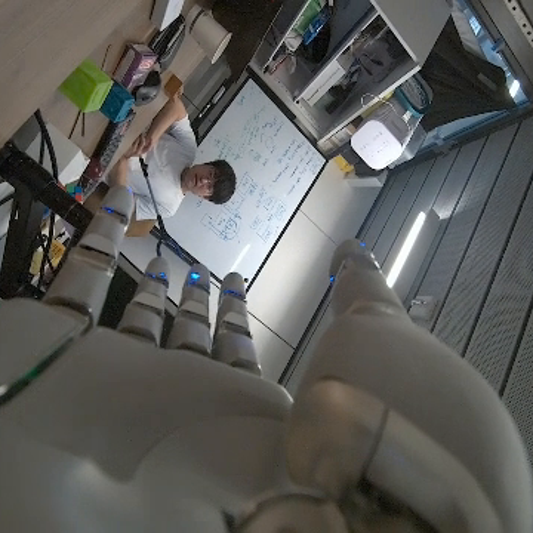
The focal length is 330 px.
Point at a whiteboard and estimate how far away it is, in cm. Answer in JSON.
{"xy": [227, 234], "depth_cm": 213.0}
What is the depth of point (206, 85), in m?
2.125
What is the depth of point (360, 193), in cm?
294.8
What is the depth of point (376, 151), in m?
2.242
